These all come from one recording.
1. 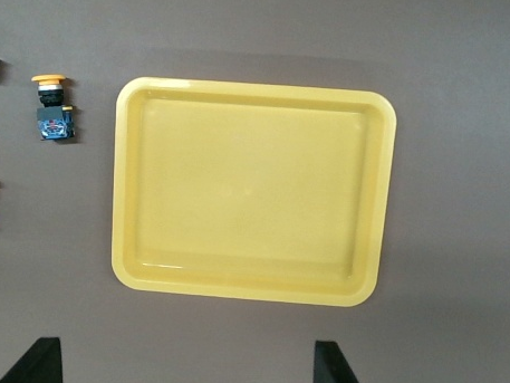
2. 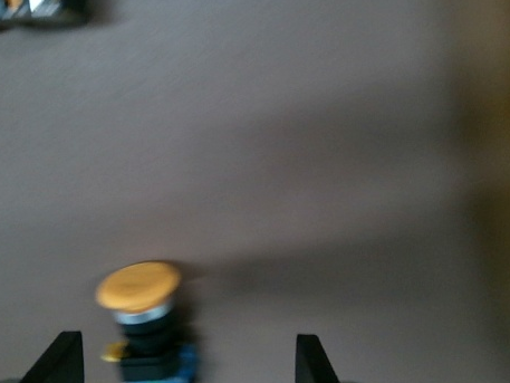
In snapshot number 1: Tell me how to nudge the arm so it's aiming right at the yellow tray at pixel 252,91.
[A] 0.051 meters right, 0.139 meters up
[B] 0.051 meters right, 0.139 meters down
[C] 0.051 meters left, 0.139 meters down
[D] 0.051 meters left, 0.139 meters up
[A]
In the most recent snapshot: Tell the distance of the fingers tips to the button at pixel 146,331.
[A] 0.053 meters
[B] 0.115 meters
[A]
